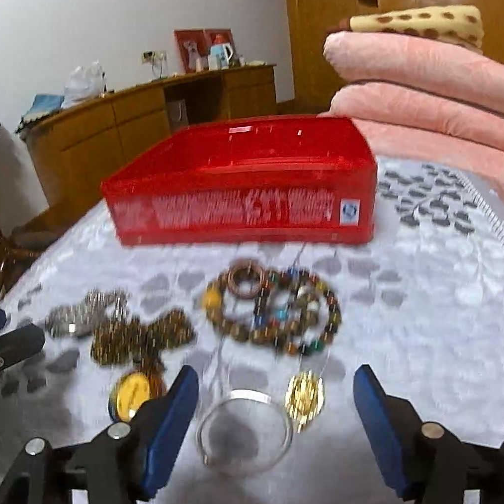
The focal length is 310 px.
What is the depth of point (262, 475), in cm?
12.3
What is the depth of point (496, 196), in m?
0.313
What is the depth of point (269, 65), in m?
2.171
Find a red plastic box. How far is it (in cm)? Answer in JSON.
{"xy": [271, 178], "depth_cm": 21.5}
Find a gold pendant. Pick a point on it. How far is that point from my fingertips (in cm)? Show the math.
Where the fingertips would meet: pixel (279, 381), depth: about 12.9 cm
Gold pendant: pixel (304, 400), depth: about 14.8 cm
Forward = object depth - fingertip depth = 14.8 - 12.9 = 1.9 cm
Right of the fingertips: about 1.3 cm
Down from the fingertips: about 1.6 cm
Total distance = sqrt(forward^2 + right^2 + down^2) = sqrt(1.9^2 + 1.3^2 + 1.6^2) = 2.8 cm
